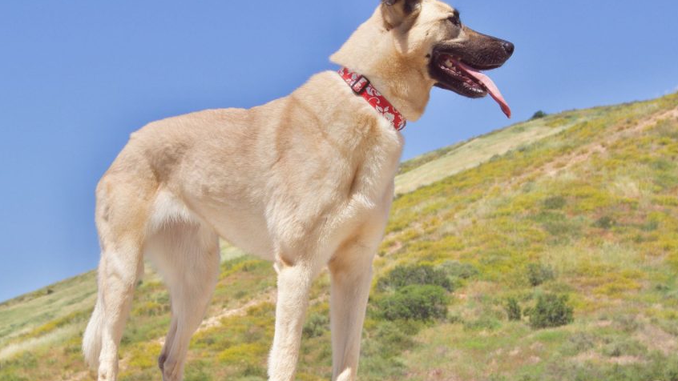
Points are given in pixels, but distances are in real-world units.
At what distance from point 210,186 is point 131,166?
88 centimetres

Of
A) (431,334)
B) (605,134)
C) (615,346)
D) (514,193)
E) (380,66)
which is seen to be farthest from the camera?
(605,134)

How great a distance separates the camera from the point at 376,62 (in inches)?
224

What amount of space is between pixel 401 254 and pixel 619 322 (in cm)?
1071

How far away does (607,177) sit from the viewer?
3056 centimetres

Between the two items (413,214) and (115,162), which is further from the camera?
(413,214)

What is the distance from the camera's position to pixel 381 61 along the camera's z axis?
224 inches

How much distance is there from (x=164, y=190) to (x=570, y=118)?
6102cm

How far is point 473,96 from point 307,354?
1289 cm

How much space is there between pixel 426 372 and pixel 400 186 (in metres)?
36.0

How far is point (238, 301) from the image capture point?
25.9m

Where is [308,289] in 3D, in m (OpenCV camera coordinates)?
(-0.22, 0.72, 5.56)

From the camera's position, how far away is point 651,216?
25.5 metres

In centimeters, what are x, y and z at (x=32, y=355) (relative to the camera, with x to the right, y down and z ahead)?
(-1042, 562, 2575)

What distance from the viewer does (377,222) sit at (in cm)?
575

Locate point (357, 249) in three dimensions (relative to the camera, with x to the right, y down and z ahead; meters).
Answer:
(0.14, 0.45, 5.83)

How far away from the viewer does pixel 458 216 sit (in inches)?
1203

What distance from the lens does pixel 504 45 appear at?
575 centimetres

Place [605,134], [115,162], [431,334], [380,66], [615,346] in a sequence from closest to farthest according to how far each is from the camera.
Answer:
[380,66] < [115,162] < [615,346] < [431,334] < [605,134]

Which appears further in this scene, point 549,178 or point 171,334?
point 549,178

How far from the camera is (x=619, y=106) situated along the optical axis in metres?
66.4

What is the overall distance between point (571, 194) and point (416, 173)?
26245 mm

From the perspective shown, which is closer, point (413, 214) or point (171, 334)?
point (171, 334)
